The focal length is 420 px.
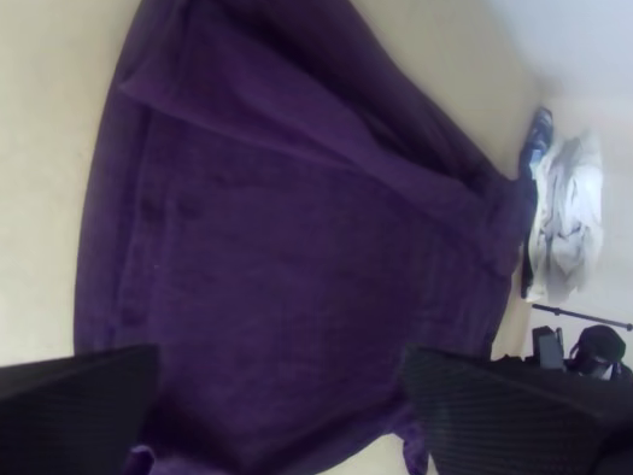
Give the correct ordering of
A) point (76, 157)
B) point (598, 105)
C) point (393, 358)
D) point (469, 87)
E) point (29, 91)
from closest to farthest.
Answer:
point (29, 91) → point (76, 157) → point (393, 358) → point (469, 87) → point (598, 105)

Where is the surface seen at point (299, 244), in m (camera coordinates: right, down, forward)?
(-0.010, 0.004, 0.255)

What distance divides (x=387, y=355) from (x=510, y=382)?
0.292m

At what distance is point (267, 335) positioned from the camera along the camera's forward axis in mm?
245

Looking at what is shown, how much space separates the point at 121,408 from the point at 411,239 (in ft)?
1.002

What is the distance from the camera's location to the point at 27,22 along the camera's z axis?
122 millimetres

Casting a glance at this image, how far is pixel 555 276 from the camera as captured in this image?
72.2 cm

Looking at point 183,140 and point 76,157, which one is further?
point 183,140

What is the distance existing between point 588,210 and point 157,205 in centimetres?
70.4

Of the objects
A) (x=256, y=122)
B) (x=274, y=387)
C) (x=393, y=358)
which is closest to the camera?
(x=256, y=122)

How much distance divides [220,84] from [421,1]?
270 millimetres

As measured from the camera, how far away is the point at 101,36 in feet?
0.489

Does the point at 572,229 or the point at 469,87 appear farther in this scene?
the point at 572,229

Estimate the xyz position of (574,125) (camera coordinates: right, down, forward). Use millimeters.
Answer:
(853, -368, 1143)

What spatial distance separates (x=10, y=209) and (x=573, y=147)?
0.810 metres

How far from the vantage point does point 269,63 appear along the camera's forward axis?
0.673ft

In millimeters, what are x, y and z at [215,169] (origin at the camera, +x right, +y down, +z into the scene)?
(-51, -35, 204)

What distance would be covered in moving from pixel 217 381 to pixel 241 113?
0.148m

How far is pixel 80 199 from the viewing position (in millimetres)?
155

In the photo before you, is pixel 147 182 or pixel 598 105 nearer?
pixel 147 182

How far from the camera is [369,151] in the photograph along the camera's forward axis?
280 mm

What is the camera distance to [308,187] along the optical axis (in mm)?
254

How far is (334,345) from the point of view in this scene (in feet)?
0.963
